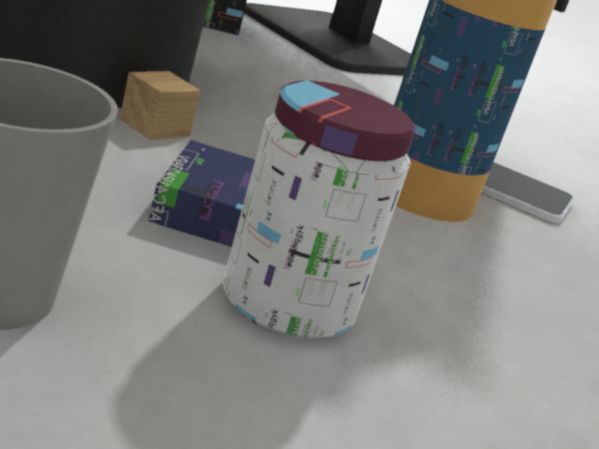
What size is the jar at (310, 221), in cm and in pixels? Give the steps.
Actual size ~ 13.7 cm
Edge pixels: (274, 332), (355, 89)
Apparent size = sqrt((355 - 274)**2 + (332 - 89)**2) = 256 px
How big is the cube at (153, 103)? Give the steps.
Actual size ~ 5.5 cm
Edge pixels: (123, 98), (195, 112)
Apparent size = sqrt((195 - 123)**2 + (112 - 98)**2) = 73 px
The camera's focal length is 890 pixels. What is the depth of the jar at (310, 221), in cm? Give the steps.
Depth = focal length * actual size / apparent size = 890 * 13.7 / 256 = 47.6 cm
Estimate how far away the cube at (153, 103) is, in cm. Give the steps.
Depth = focal length * actual size / apparent size = 890 * 5.5 / 73 = 67.1 cm
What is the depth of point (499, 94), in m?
0.64
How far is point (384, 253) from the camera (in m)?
0.60
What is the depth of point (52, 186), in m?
0.38
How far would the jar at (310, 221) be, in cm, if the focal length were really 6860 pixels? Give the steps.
Depth = focal length * actual size / apparent size = 6860 * 13.7 / 256 = 367.1 cm
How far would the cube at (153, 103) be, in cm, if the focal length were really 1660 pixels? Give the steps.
Depth = focal length * actual size / apparent size = 1660 * 5.5 / 73 = 125.1 cm
